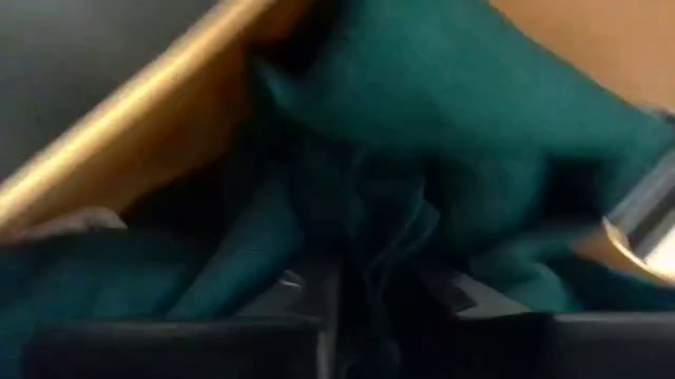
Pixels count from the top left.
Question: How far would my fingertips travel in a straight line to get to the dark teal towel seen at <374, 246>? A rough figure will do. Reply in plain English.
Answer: The dark teal towel seen at <374, 246> lies roughly 0.02 meters from the fingertips.

